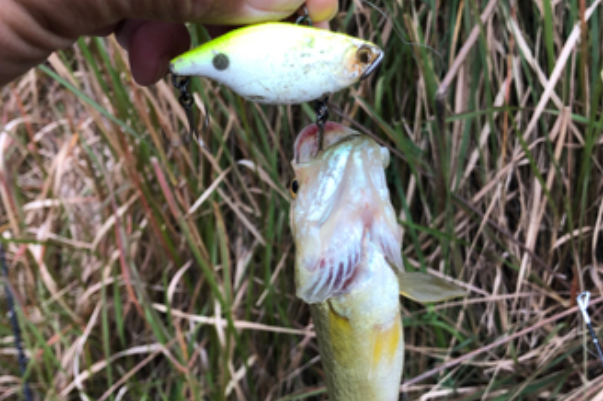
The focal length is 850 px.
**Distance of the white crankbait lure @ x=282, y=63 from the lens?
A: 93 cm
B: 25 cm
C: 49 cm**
B

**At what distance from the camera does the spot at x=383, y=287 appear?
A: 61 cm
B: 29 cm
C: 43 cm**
B

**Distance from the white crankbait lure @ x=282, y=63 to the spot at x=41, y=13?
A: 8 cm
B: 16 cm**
A

